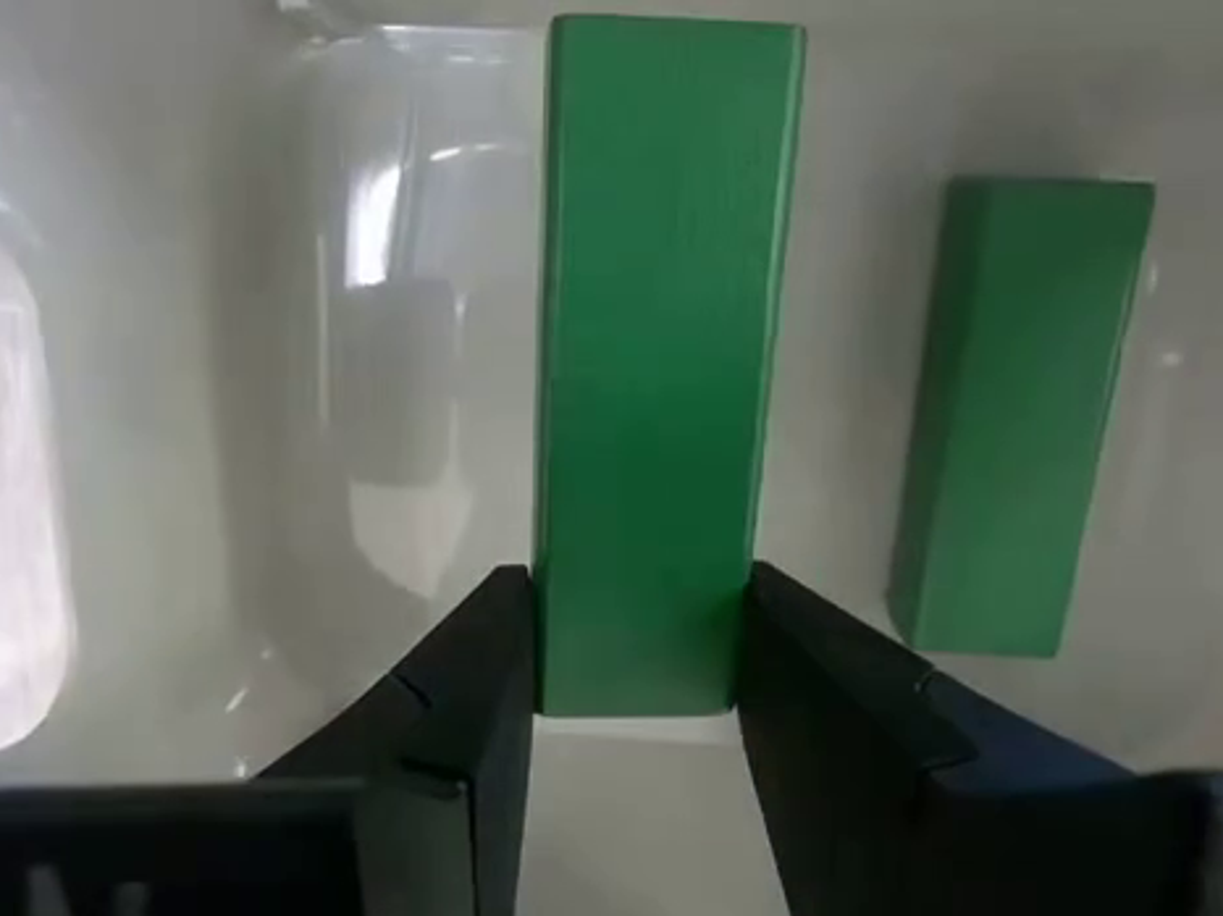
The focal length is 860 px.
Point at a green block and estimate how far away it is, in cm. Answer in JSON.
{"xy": [675, 90], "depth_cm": 8.0}
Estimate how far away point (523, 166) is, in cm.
13.6
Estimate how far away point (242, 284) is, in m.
0.14
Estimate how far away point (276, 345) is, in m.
0.15
